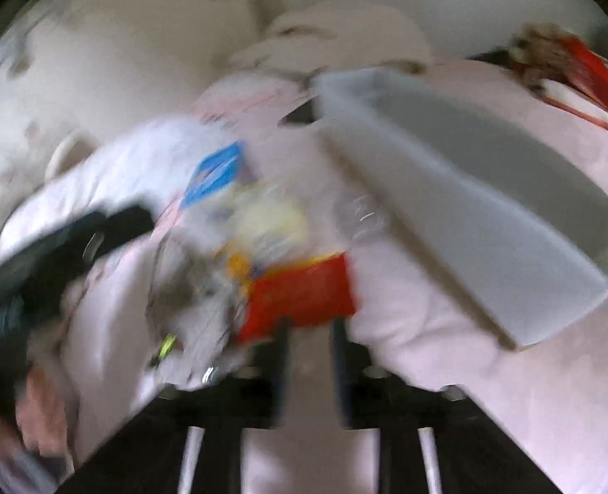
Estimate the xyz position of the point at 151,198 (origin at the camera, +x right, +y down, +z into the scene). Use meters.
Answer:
(-0.238, -0.079, 0.344)

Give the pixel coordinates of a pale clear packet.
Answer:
(272,224)

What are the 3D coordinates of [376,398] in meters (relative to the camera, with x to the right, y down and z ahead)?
(0.023, 0.048, 0.069)

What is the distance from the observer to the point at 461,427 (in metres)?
0.050

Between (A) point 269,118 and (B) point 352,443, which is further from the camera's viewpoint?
(A) point 269,118

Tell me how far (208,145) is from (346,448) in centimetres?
48.0

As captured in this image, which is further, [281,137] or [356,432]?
[281,137]

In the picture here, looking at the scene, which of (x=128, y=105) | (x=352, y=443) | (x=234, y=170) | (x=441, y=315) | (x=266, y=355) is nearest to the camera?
(x=266, y=355)

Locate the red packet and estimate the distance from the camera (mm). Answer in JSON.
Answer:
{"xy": [301, 299], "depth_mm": 182}

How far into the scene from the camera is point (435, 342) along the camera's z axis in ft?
0.492

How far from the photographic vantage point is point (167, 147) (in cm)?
41.1

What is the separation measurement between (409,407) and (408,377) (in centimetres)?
9.7

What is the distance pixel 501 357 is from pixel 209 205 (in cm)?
25.0

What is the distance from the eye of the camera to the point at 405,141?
0.146 m

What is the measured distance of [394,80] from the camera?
26.1 cm

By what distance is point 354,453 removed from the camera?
0.389ft

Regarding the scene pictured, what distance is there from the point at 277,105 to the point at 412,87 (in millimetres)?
432

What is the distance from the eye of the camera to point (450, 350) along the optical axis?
143 mm

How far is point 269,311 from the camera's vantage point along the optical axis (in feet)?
0.599
